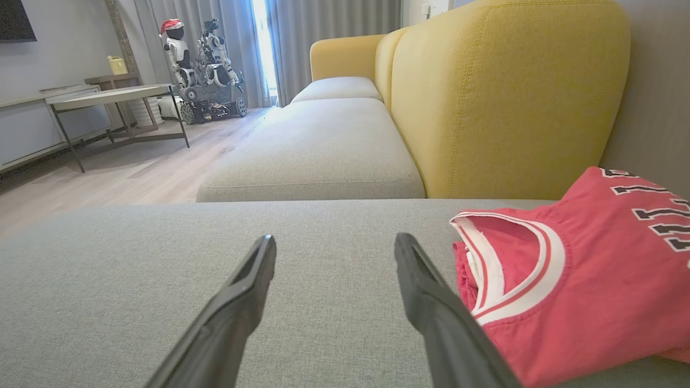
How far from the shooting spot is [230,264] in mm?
335

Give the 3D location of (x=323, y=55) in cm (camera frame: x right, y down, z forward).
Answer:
(-19.8, -126.0, 279.8)

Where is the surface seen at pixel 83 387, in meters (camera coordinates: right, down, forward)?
(-0.214, 0.158, 0.211)

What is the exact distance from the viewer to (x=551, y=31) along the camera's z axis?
496 millimetres

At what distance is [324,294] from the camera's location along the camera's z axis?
0.29 meters

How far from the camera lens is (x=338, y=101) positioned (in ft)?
4.94

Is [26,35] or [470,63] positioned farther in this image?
[26,35]

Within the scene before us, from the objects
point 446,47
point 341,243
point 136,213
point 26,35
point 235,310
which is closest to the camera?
point 235,310

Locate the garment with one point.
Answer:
(594, 274)

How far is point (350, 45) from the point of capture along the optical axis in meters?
2.71

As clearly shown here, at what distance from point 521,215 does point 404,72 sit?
3.102ft

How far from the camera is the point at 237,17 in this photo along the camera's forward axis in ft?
11.24

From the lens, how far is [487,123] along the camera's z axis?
55.6 centimetres

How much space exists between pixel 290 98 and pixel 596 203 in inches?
151.28

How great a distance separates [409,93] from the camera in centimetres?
99.5

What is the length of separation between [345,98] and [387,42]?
608 millimetres

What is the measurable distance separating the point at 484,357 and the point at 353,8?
392.2 cm

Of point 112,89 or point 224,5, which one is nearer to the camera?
point 112,89

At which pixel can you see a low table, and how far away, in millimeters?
(114, 97), 1855 millimeters
